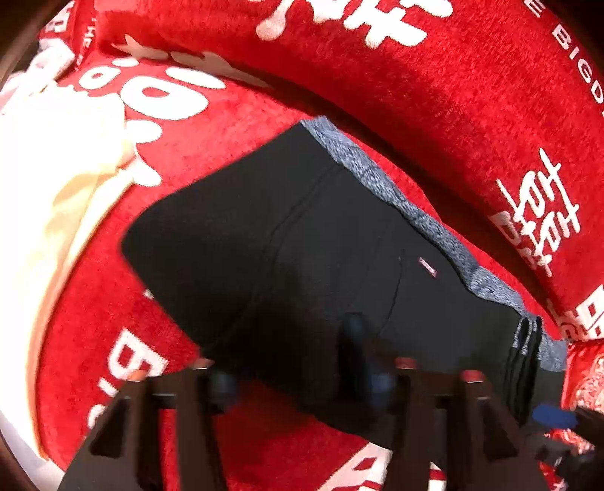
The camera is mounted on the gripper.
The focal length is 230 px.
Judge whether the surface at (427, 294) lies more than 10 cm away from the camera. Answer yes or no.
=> yes
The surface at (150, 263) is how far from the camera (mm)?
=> 115
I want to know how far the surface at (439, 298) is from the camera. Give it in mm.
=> 164
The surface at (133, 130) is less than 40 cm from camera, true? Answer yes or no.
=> yes
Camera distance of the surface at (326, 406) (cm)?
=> 11.2
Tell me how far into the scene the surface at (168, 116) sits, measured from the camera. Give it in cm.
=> 16.1
